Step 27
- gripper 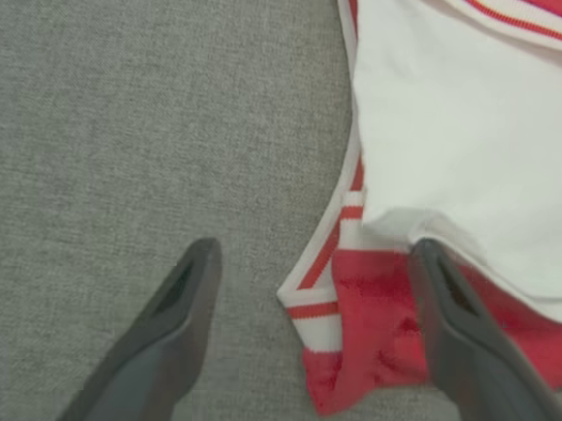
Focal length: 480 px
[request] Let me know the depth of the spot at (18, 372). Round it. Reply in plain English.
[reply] The distance from the camera to the spot at (18, 372) is 5 inches.
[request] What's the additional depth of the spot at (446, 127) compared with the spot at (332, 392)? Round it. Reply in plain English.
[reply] The spot at (446, 127) is farther from the camera than the spot at (332, 392) by 1 inch.
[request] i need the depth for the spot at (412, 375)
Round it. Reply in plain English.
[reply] The camera sees the spot at (412, 375) at a depth of 5 inches.
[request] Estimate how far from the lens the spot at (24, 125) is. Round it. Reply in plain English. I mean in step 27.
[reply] Along the camera's viewing axis, the spot at (24, 125) is 6 inches out.
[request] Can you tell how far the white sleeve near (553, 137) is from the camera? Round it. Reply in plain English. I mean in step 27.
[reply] The depth of the white sleeve near (553, 137) is 6 inches.
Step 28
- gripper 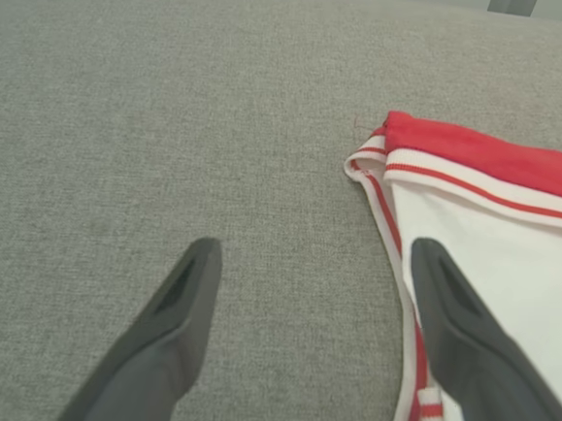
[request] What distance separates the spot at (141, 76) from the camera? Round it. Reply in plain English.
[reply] Looking through the camera, the spot at (141, 76) is about 11 inches away.
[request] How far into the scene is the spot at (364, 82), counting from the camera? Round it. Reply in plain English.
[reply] The depth of the spot at (364, 82) is 11 inches.
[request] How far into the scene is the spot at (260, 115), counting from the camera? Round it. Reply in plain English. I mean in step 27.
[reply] From the look of it, the spot at (260, 115) is 6 inches from the camera.
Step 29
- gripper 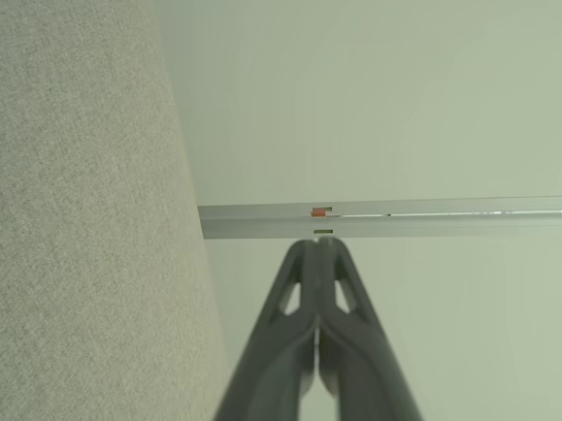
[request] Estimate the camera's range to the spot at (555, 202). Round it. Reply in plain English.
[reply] The distance from the camera to the spot at (555, 202) comes out to 29 inches.
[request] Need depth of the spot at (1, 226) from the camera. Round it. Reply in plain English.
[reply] From the look of it, the spot at (1, 226) is 8 inches from the camera.
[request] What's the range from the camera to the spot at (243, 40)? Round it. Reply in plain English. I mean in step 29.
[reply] The range from the camera to the spot at (243, 40) is 28 inches.
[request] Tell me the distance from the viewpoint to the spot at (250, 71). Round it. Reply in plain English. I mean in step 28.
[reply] The scene depth at the spot at (250, 71) is 11 inches.
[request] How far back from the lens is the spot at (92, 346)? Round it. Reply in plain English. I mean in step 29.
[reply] The distance from the camera to the spot at (92, 346) is 11 inches.
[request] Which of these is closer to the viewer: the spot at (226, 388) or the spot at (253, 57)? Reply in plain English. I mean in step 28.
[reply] Between the spot at (253, 57) and the spot at (226, 388), the nearer to the camera turns out to be the spot at (226, 388).
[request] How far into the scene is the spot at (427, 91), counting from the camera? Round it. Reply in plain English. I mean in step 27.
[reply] The spot at (427, 91) appears at a camera distance of 6 inches.
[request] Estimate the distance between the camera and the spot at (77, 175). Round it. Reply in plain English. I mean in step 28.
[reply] Relative to the camera, the spot at (77, 175) sits at a depth of 8 inches.
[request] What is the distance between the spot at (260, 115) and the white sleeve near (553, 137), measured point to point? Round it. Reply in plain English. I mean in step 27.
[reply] Straight-line distance, the spot at (260, 115) to the white sleeve near (553, 137): 4 inches.
